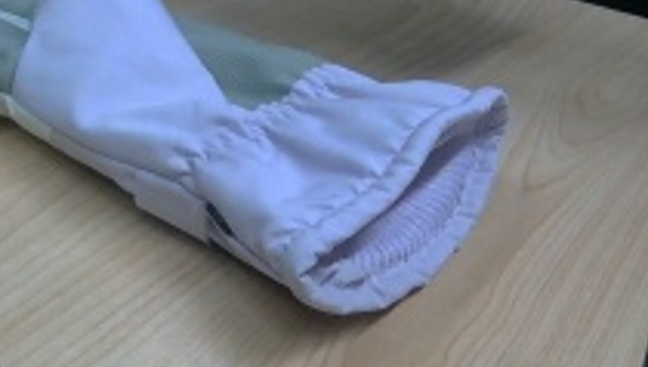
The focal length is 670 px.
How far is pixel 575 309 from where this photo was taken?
19.7cm

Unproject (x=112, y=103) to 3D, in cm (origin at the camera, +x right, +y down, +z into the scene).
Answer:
(-6.4, -2.4, 20.0)

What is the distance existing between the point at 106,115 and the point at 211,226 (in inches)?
1.92

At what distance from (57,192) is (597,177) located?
0.643ft

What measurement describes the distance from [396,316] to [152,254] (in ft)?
0.237

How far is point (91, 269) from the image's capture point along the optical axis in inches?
7.15

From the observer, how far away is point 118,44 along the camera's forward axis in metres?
0.214

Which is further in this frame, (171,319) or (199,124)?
(199,124)

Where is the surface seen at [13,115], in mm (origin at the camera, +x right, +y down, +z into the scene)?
(-105, -23, 218)

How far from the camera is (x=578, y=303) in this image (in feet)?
0.655

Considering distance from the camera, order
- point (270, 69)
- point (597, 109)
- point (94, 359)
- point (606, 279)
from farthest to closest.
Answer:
1. point (597, 109)
2. point (270, 69)
3. point (606, 279)
4. point (94, 359)

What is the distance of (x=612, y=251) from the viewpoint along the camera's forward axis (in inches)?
8.82

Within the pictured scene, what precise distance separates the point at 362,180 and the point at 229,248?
0.041 metres

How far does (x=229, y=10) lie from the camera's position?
1.196 ft

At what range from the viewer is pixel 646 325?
19.5cm

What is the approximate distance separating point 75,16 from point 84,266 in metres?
0.088

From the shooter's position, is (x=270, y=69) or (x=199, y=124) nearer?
(x=199, y=124)

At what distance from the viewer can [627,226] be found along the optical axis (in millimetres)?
238

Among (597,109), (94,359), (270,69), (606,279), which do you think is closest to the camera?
(94,359)

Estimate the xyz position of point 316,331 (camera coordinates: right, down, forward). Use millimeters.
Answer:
(-2, 39, 174)

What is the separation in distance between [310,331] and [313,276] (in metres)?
0.020

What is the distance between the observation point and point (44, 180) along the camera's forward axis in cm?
21.5

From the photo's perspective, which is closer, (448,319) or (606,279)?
(448,319)
